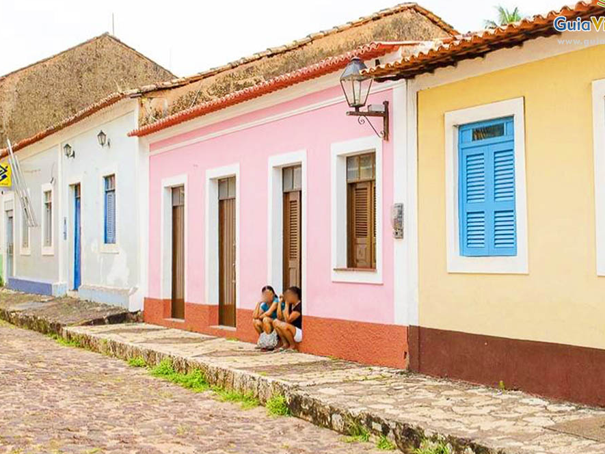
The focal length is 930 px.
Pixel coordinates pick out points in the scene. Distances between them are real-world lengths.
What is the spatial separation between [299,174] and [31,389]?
4160 millimetres

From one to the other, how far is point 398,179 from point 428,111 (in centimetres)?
83

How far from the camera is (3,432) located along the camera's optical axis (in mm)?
7540

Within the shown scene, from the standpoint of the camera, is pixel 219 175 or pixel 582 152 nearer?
pixel 582 152

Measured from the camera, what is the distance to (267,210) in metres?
12.2

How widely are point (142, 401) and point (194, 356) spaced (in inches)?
71.0

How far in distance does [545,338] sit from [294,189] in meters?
4.83

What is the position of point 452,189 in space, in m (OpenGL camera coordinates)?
(1.44, 0.36, -8.92)

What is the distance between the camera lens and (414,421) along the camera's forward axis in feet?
22.7

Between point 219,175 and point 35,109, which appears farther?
point 35,109

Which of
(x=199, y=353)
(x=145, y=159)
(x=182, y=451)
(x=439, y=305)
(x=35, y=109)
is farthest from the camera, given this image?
(x=35, y=109)

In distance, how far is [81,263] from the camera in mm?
19888

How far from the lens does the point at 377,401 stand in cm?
788

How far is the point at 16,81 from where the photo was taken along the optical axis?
97.2ft

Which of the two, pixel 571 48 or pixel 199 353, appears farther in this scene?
pixel 199 353

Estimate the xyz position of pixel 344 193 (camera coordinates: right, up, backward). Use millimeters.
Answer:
(491, 392, -10773)

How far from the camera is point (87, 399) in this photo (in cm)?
934

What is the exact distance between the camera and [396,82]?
31.8ft

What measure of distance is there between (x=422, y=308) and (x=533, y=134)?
227cm

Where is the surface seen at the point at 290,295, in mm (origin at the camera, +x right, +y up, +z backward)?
(-152, -855, -11593)

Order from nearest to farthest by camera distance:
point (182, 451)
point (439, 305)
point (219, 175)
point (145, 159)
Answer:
point (182, 451)
point (439, 305)
point (219, 175)
point (145, 159)

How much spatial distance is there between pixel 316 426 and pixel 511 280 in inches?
84.6

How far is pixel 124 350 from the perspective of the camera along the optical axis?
41.6 feet
